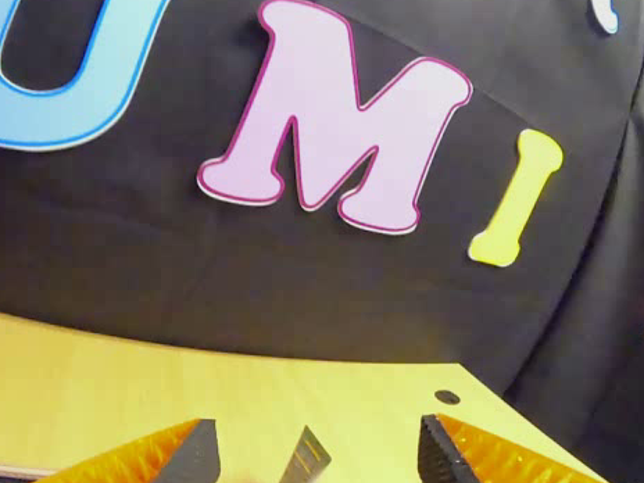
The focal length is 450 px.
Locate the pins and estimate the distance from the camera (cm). not found
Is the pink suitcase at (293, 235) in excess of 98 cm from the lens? not in frame
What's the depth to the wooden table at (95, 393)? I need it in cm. 52.7 cm
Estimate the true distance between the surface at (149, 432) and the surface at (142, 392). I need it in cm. 8.7 cm
